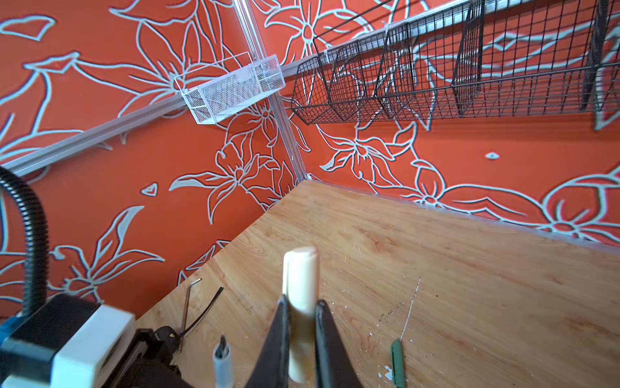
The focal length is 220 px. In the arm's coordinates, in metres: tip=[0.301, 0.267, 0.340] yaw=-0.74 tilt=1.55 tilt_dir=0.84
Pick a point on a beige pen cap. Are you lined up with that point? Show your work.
Beige pen cap: pixel (301, 278)
Where the gripper would land, going straight down: (300, 311)
Gap right in the image ≈ 0.007 m
Gap up in the image ≈ -0.002 m
Image right, in the arm's axes = (cos(yaw), sin(yaw)) = (cos(-0.74), sin(-0.74)) = (0.738, -0.674)
Image up, in the arm's axes = (-sin(yaw), cos(yaw)) = (0.674, 0.738)
Move = gap right · image right + gap up · image up = 0.007 · (0.738, -0.674) + (-0.002) · (0.674, 0.738) = (0.004, -0.006) m
New position = tip + move = (0.301, 0.267) + (0.004, -0.006) = (0.305, 0.261) m
Length of the move = √(0.004² + (-0.006)²) = 0.007 m
Lined up (within 0.02 m)? 0.007 < 0.02, so yes
